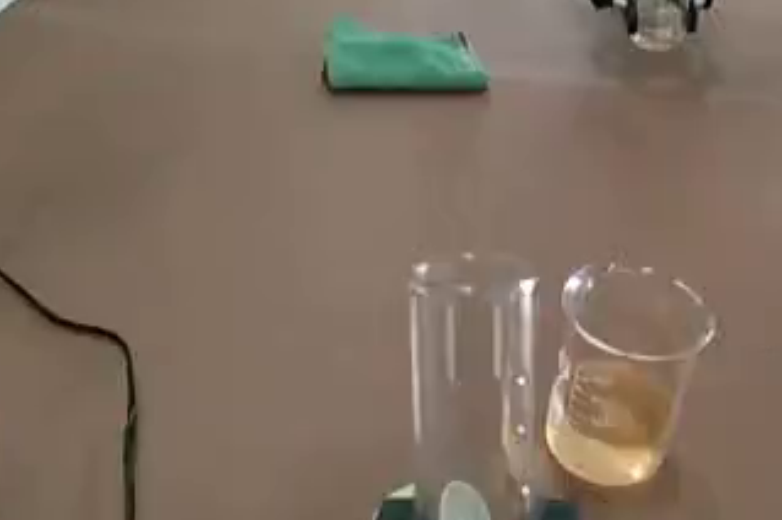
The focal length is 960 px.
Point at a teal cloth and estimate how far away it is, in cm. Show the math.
Pixel: (364, 57)
Opposite edges: (324, 53), (476, 58)
Size in the image = sqrt((476 - 324)^2 + (58 - 53)^2) = 152 px
True size: about 14.1 cm
Depth = focal length * true size / size in the image = 960 * 14.1 / 152 = 89.1 cm
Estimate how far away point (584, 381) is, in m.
0.479
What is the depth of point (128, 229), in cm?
63.7
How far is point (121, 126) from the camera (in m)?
0.741
